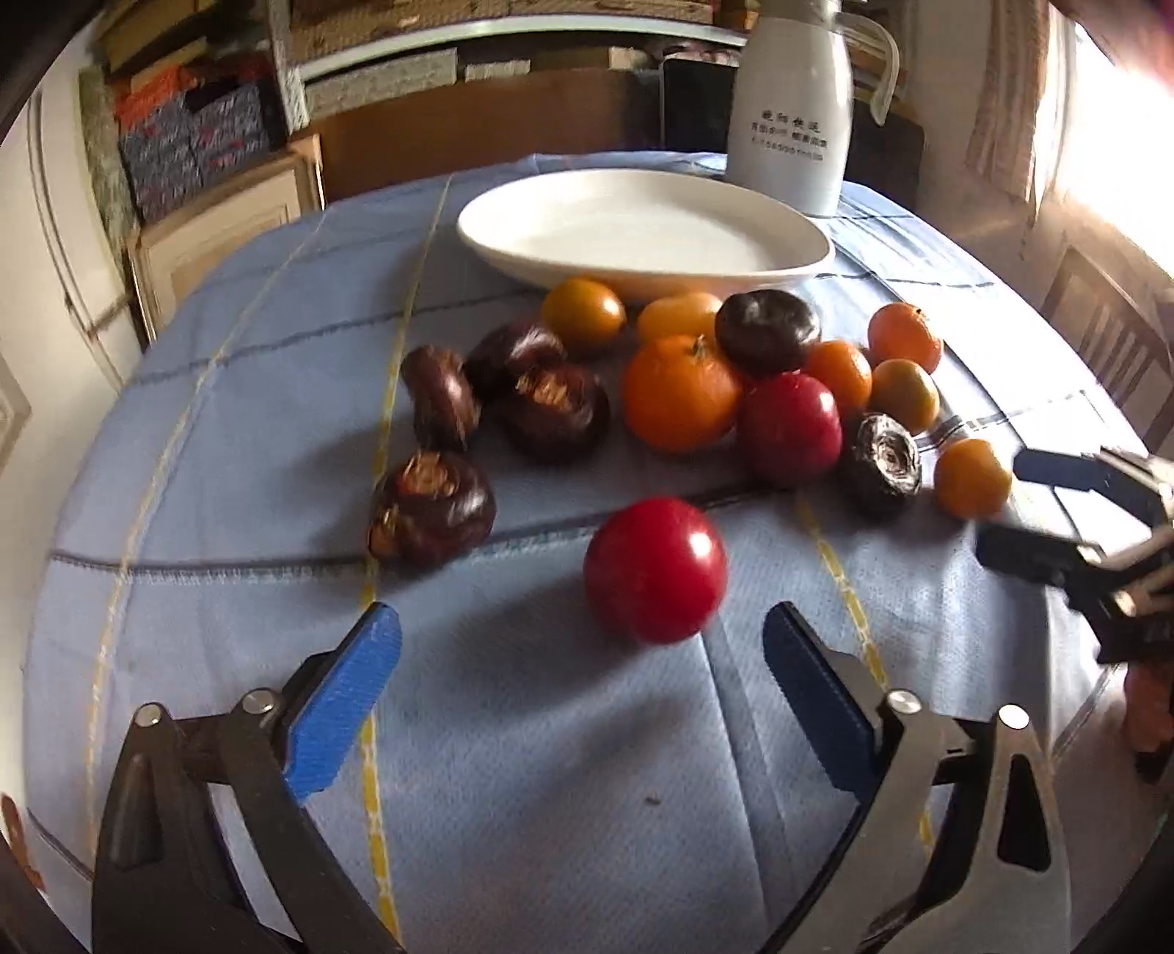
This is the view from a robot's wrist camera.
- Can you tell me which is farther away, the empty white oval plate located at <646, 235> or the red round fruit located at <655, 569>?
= empty white oval plate
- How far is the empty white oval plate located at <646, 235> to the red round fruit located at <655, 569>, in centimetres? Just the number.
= 28.0
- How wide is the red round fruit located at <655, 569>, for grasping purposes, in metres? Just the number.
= 0.038
